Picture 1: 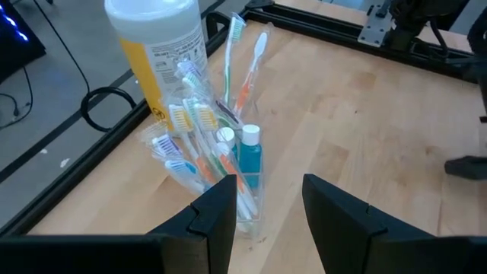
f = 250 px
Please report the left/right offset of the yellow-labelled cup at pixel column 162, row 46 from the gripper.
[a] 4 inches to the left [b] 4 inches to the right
[a] 4 inches to the left
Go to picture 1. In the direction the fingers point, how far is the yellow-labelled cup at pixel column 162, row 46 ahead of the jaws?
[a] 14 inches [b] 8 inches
[b] 8 inches
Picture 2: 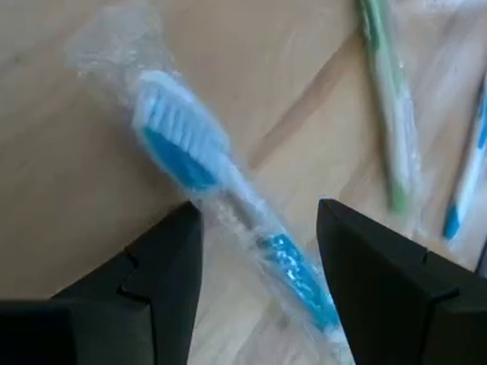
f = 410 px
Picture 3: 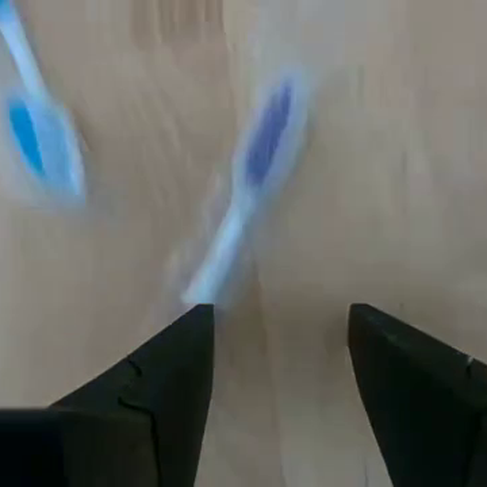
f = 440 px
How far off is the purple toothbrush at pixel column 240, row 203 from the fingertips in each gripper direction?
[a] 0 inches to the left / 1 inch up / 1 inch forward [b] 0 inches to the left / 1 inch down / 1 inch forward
[a] 0 inches to the left / 1 inch up / 1 inch forward
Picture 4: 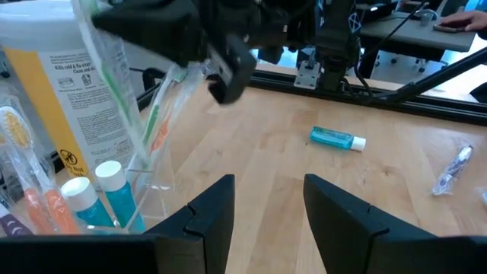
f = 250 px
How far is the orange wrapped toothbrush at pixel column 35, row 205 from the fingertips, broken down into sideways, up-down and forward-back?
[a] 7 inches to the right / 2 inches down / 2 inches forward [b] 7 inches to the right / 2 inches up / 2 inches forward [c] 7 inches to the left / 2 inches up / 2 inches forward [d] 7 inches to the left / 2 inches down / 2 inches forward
[d] 7 inches to the left / 2 inches down / 2 inches forward
